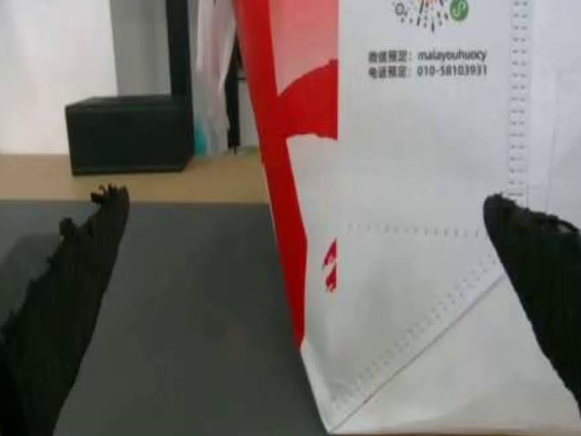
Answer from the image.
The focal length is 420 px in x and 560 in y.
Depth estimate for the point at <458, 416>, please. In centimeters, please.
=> Its depth is about 24.8 centimeters.
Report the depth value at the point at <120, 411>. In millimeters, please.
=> Its depth is about 273 millimeters.
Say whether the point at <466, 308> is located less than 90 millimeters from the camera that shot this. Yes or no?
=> No
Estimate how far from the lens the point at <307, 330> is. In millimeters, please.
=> Estimated at 269 millimeters.
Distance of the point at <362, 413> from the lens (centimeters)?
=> I'd say 25.2 centimeters.
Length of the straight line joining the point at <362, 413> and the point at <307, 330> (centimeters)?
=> 4.8 centimeters
